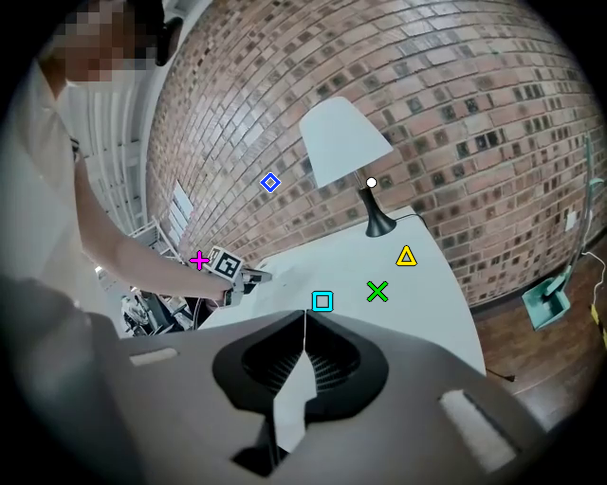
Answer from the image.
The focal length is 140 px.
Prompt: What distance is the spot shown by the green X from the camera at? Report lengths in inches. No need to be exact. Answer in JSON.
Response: {"result_in": 9}

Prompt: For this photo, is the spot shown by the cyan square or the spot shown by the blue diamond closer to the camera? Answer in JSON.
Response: {"result": "spot shown by the cyan square"}

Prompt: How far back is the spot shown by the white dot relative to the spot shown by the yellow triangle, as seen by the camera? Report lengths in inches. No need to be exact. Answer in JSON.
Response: {"result_in": 7}

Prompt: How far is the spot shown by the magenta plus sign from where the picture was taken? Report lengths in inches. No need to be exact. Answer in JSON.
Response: {"result_in": 58}

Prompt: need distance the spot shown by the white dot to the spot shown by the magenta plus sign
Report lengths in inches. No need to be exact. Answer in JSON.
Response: {"result_in": 73}

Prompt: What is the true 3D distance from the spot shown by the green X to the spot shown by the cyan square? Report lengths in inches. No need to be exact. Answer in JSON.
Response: {"result_in": 4}

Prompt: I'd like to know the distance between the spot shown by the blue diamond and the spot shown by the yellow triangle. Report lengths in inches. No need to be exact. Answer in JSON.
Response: {"result_in": 22}

